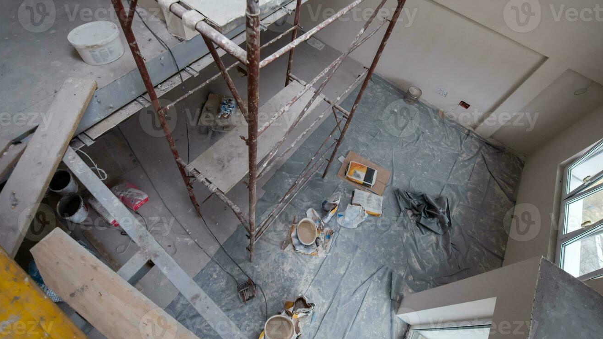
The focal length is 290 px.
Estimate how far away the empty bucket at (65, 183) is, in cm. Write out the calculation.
Edge pixels: (49, 185), (78, 185)
Physical span ≈ 32.1 cm
Span in the image = 78 - 49 = 29 px
Distance from the camera = focal length × physical span / span in the image = 290 × 32.1 / 29 = 321.0 cm
